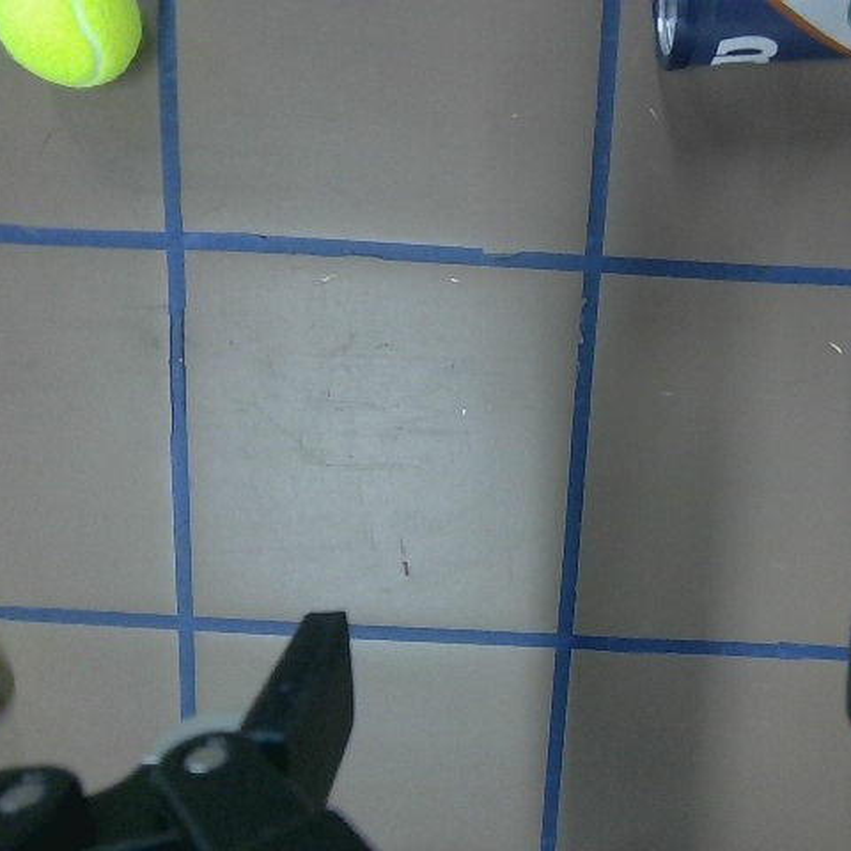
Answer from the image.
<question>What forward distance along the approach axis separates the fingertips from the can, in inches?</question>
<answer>approximately 10.7 in</answer>
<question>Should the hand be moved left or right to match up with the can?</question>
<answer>right</answer>
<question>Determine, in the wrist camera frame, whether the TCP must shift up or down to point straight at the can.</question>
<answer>up</answer>
